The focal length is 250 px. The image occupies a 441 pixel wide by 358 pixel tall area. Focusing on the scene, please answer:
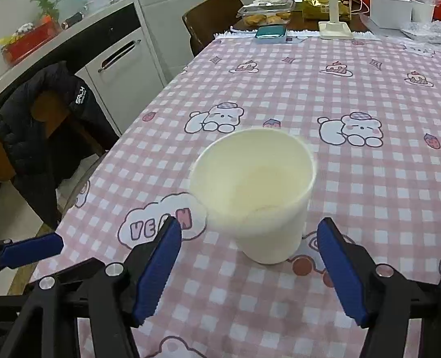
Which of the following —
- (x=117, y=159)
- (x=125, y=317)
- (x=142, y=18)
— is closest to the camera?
(x=125, y=317)

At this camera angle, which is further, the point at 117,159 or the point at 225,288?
the point at 117,159

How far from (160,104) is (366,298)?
387 mm

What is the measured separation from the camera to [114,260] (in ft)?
0.73

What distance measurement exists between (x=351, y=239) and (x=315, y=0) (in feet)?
2.03

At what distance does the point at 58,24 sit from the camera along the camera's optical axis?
0.81 metres

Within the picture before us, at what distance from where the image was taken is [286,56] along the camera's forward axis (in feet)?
1.34

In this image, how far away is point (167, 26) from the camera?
111.4 cm

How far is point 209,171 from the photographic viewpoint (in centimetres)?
16.0

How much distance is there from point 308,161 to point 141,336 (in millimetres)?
186

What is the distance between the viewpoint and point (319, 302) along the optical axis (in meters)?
0.16

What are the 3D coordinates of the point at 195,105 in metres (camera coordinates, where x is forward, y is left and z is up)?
(0.362, 0.039, 0.110)

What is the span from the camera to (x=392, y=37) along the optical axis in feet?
1.28

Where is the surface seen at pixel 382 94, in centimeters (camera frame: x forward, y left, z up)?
(28.2, -22.5, 11.5)

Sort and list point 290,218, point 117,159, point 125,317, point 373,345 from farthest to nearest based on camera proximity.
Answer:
point 117,159, point 290,218, point 125,317, point 373,345

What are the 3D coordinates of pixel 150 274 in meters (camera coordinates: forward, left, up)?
(0.083, 0.025, -0.034)

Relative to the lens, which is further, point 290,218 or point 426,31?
point 426,31

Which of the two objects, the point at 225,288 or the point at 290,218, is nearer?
the point at 290,218

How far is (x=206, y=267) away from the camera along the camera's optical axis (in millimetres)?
200

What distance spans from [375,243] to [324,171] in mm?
89

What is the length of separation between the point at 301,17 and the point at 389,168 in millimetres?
565

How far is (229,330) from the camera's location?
16.2cm

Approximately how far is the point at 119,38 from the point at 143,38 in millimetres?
169
